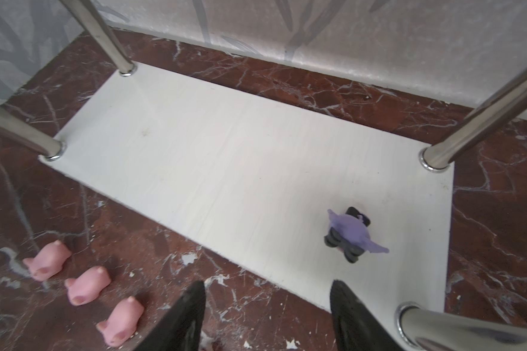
Prompt: Ignoring horizontal offset, is the shiny metal post near (501, 108) down or up from the pale purple horned plastic figurine near (347, 235) in the frame?
Response: Up.

Prompt: Would a person carrying the shiny metal post near (501, 108) over to the pale purple horned plastic figurine near (347, 235) have to move it toward the right or the left side of the photo?
Response: Left.

